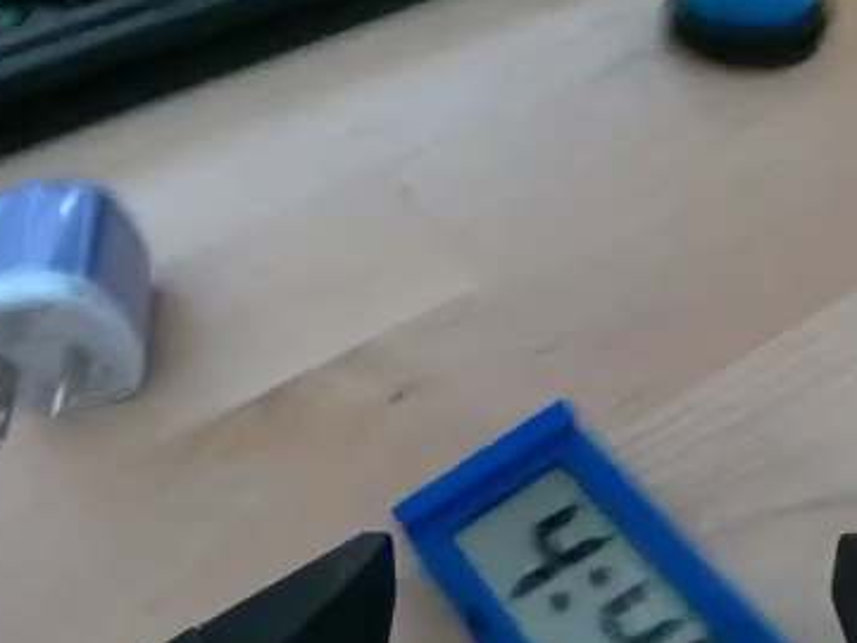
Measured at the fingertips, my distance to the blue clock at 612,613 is 0.9 centimeters.
